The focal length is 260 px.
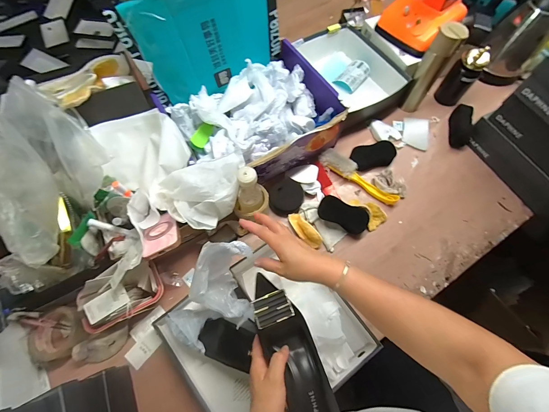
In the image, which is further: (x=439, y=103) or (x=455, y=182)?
(x=439, y=103)

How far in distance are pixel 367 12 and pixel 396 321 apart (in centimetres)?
94.3

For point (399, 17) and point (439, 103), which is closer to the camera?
point (399, 17)

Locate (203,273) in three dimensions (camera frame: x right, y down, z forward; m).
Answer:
(-0.129, 0.123, 0.478)

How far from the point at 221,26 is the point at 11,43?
2.318 m

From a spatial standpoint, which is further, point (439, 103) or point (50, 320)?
point (439, 103)

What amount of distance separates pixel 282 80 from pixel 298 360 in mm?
657

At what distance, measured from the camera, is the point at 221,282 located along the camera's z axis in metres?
0.539

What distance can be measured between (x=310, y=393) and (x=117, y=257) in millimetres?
431

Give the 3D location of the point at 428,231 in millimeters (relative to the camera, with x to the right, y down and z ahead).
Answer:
(394, 66, 672)

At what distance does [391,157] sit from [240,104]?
435 mm

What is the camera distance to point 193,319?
535 millimetres

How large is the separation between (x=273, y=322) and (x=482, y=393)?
25.7cm

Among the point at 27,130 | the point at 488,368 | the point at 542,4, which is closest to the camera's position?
the point at 488,368

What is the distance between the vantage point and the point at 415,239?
66.2cm

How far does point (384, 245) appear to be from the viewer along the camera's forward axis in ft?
2.162

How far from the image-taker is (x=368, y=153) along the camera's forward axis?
723mm

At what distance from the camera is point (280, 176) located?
73.2cm

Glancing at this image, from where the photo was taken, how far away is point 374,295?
0.363 metres

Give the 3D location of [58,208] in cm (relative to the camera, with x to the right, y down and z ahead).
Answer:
(-43.8, 0.5, 53.5)

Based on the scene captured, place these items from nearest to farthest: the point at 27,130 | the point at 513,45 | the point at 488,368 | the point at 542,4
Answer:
1. the point at 488,368
2. the point at 27,130
3. the point at 542,4
4. the point at 513,45

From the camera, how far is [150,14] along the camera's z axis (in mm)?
519

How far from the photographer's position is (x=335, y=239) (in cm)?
65.2
